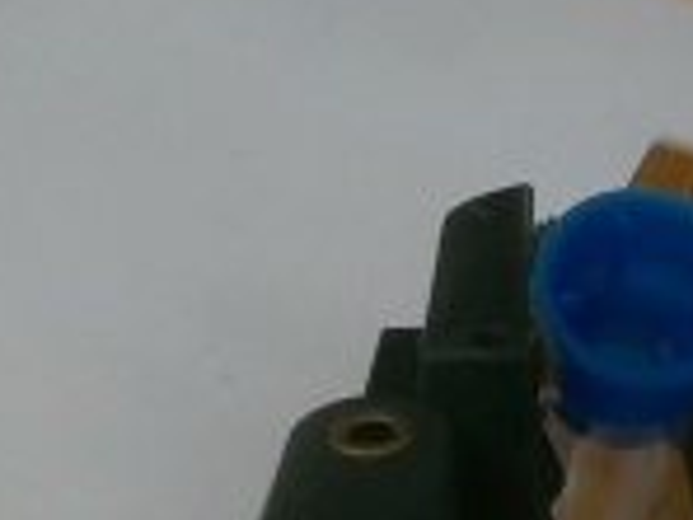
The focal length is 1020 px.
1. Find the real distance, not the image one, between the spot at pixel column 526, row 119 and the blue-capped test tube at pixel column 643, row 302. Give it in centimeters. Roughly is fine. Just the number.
23
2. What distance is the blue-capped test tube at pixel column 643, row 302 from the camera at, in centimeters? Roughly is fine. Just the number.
9
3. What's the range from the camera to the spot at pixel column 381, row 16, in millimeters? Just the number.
355
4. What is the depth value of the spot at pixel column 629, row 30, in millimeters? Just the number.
334
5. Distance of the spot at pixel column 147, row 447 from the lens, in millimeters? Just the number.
256
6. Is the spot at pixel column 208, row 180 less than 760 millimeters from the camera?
yes
